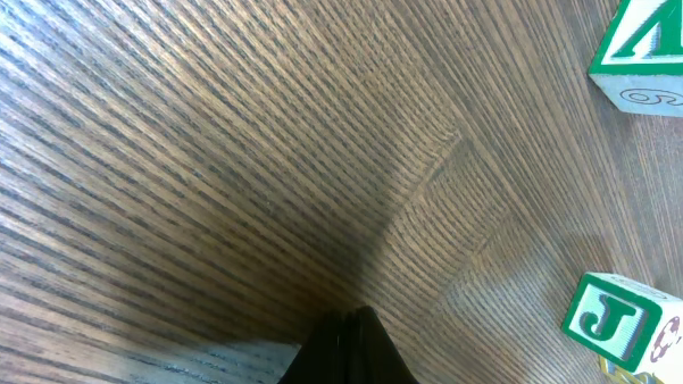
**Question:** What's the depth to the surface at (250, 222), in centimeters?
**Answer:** 7.8 centimeters

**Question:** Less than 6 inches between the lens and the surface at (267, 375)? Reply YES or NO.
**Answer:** YES

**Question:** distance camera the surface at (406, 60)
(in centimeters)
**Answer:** 8.5 centimeters

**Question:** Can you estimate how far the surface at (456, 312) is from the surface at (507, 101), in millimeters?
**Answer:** 69 millimeters

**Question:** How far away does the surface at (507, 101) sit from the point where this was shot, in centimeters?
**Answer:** 10.5 centimeters

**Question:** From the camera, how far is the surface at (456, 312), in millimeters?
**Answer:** 121 millimeters

